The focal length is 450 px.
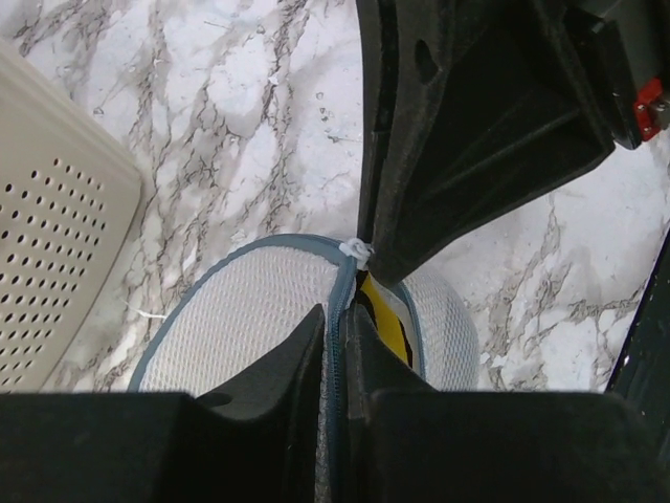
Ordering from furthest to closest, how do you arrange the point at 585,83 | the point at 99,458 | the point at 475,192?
1. the point at 475,192
2. the point at 585,83
3. the point at 99,458

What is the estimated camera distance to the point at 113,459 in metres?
0.032

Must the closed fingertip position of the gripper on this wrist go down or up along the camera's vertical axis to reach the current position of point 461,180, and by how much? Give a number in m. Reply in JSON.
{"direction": "up", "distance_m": 0.041}

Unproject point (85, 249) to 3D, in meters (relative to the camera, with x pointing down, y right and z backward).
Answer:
(-0.001, -0.151, -0.281)

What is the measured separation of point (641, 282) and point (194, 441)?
357 millimetres

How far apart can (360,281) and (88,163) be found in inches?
7.40

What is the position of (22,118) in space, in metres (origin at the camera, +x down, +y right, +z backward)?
(-0.058, -0.137, -0.205)

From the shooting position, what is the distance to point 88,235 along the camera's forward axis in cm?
28.0

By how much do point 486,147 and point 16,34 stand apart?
39.9 cm

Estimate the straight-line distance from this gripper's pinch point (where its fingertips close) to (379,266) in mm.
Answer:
21

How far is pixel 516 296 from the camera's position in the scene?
31.1cm

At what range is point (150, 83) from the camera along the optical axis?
0.350 metres

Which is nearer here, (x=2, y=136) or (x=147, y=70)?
(x=2, y=136)

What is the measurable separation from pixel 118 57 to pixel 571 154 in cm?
34.8

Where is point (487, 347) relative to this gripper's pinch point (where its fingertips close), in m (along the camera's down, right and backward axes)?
(0.045, 0.104, -0.157)

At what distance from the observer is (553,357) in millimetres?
302

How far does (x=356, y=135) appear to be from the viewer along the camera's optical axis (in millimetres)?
336

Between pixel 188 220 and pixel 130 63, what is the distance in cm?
13.4

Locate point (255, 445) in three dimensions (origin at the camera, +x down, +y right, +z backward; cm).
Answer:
(2.0, -0.8, -4.7)

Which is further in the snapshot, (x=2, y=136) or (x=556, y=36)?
(x=2, y=136)

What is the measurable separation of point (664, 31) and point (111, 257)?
316 mm

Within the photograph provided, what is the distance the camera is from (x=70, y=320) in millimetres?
296

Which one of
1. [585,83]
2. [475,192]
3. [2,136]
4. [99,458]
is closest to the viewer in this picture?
[99,458]

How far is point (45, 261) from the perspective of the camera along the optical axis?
0.249m

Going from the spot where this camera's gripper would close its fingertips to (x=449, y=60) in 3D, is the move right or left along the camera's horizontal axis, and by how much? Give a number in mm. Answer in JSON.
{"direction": "right", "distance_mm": 23}

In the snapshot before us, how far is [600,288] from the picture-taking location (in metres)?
0.309

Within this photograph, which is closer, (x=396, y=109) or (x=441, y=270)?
(x=396, y=109)
